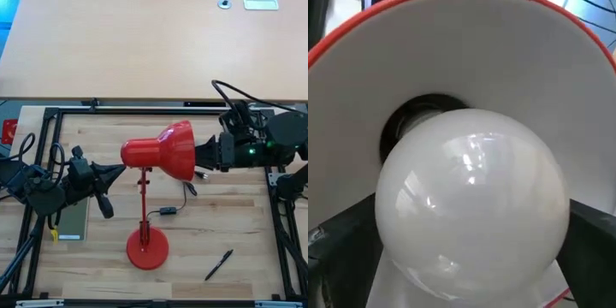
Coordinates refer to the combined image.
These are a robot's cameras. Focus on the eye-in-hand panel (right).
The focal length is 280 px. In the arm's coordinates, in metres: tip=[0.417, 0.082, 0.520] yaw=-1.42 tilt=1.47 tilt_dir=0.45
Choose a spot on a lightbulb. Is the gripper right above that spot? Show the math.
Lightbulb: pixel (470, 201)
Spot straight below the gripper: (466, 201)
Gap right in the picture ≈ 0.025 m
Gap up in the picture ≈ -0.025 m
Picture right, in the arm's axes = (cos(yaw), sin(yaw)) = (cos(-1.42), sin(-1.42)) = (0.150, -0.989)
Picture up, in the arm's axes = (-sin(yaw), cos(yaw)) = (0.989, 0.150)
Move = gap right × picture right + gap up × picture up = 0.025 × (0.150, -0.989) + (-0.025) × (0.989, 0.150) = (-0.021, -0.028) m
New position = tip + move = (0.417, 0.082) + (-0.021, -0.028) = (0.396, 0.054) m
Length of the move = √((-0.021)² + (-0.028)²) = 0.035 m
Lined up (within 0.02 m)? 0.035 ≥ 0.02, so no
